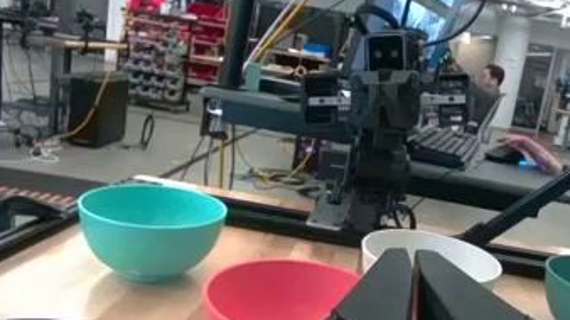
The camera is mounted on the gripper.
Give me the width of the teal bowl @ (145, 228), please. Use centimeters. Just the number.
10.8
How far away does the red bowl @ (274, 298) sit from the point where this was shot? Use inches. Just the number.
16.1
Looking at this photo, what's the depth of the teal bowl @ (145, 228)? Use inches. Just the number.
16.8
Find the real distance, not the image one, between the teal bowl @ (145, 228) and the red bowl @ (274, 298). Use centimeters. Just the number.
11.6
